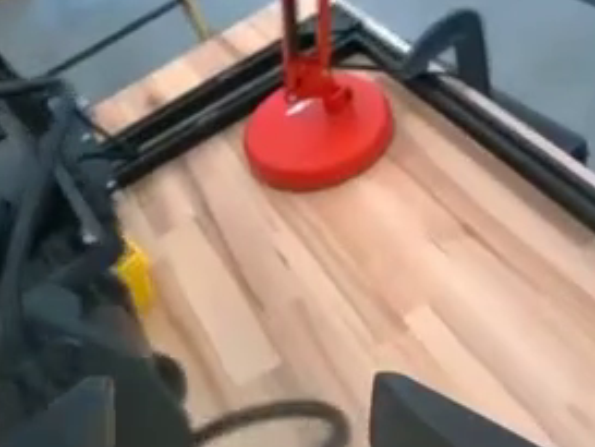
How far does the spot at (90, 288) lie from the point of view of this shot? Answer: 26.2 cm
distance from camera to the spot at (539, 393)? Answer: 49.8 cm
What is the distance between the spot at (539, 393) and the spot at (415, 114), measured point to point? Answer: 31.6 cm
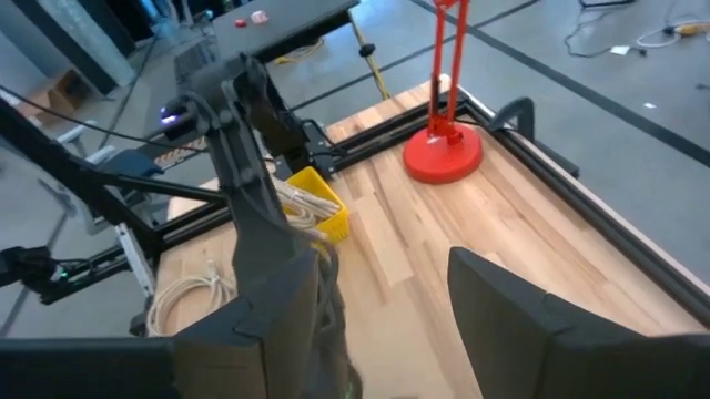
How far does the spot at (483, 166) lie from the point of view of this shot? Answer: 64.2 cm
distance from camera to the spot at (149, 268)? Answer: 72.8 cm
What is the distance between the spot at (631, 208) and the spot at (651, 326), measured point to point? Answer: 125.4 cm
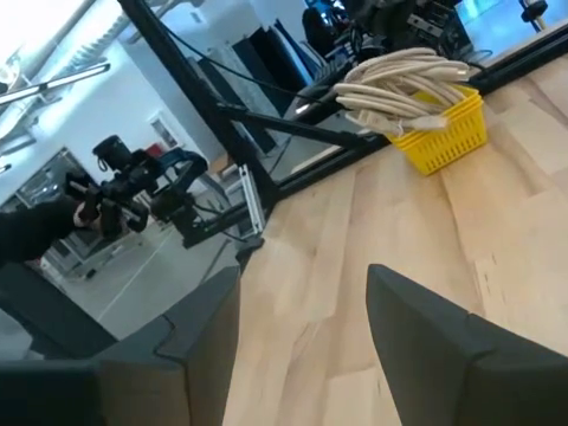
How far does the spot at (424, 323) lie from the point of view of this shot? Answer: 7.5 cm
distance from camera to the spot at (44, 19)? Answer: 405.4 cm
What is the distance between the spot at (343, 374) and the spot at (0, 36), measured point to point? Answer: 490.6 cm
